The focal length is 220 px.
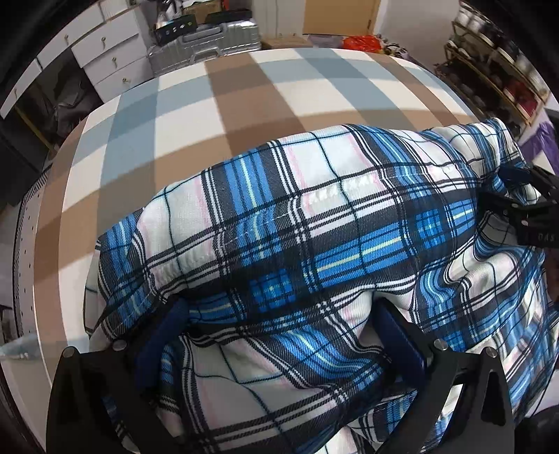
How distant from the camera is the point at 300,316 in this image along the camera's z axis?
0.087 meters

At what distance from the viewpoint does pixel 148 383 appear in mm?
56

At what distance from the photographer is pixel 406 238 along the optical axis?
0.090 m

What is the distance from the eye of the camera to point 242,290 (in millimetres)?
87

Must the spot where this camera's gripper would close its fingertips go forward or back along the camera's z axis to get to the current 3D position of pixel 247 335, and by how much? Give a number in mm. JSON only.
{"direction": "back", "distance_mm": 42}

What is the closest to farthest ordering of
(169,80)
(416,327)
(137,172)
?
(416,327) → (137,172) → (169,80)

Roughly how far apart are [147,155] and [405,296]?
204 millimetres

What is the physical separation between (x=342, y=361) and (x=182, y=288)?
3.14 inches

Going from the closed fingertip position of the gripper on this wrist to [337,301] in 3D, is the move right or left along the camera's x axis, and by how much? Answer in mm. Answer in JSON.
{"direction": "right", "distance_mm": 25}

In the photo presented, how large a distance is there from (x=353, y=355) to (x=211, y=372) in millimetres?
65

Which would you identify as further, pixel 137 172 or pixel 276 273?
pixel 137 172

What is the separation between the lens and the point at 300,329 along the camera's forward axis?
0.285 feet

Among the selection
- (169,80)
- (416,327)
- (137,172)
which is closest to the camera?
(416,327)

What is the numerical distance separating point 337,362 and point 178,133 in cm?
19.3

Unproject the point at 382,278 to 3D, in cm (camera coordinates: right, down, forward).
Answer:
(4.7, 1.9, 9.0)

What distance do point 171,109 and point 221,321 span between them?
19.2 cm

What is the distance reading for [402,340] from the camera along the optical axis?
7.2 cm

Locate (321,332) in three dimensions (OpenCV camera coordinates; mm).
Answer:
(19, 41, 86)

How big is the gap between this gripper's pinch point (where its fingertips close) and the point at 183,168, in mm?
111

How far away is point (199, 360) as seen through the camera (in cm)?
8.5

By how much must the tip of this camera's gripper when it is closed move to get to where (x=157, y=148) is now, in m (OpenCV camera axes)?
(-0.099, -0.109, 0.015)

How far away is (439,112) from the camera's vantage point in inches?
7.21

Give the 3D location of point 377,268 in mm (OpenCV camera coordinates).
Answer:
(44, 13, 90)

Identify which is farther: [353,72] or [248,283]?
[353,72]

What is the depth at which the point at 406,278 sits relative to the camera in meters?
0.090

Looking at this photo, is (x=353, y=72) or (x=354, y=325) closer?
(x=354, y=325)

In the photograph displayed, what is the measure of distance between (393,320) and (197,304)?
0.088m
